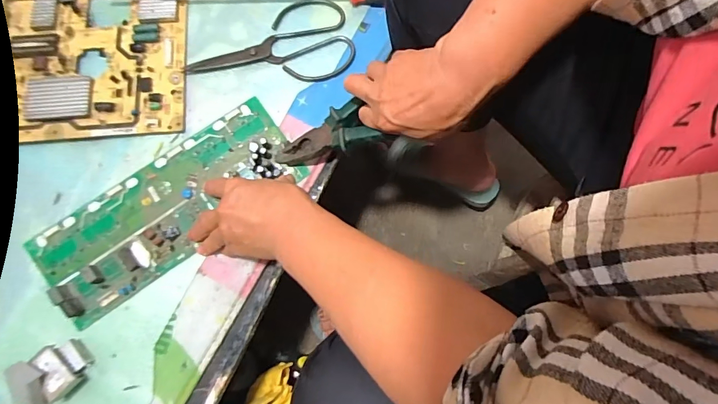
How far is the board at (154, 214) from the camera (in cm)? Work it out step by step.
Opposite edges: (46, 291), (282, 133)
Actual size ≈ 31.2 cm
Size in pixels = √((282 − 46)² + (291 − 133)²) = 284 px
Focal length ≈ 410 px
Distance = focal length × actual size ÷ size in pixels = 410 × 31.2 ÷ 284 = 45.0 cm
